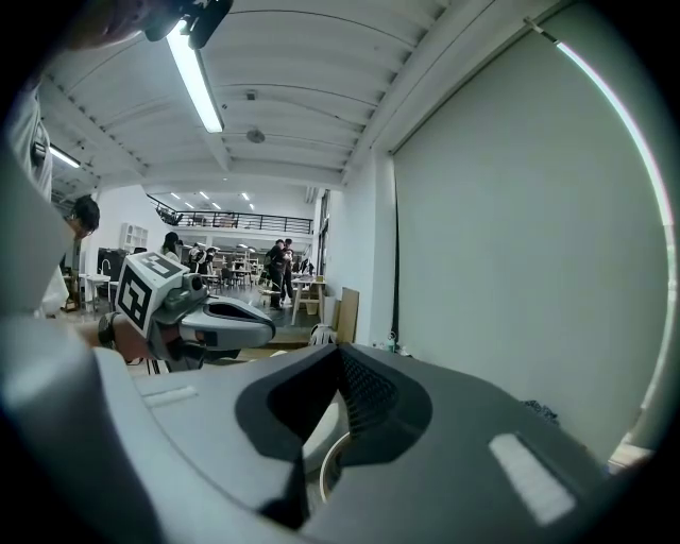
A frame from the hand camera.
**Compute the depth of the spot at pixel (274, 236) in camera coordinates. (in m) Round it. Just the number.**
4.8

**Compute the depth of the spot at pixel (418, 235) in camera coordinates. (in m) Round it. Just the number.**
1.3

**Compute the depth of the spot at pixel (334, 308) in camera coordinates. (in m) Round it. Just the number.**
2.6

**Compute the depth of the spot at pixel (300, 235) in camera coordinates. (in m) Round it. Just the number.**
4.9

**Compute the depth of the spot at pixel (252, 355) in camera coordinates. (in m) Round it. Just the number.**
1.8

